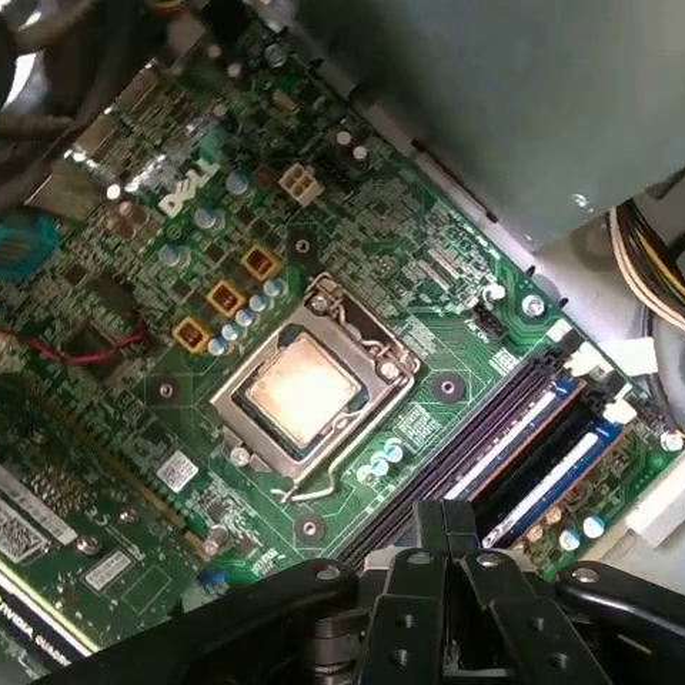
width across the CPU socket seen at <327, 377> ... 6.8 centimeters.
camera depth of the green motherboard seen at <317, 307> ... 20.9 centimeters.
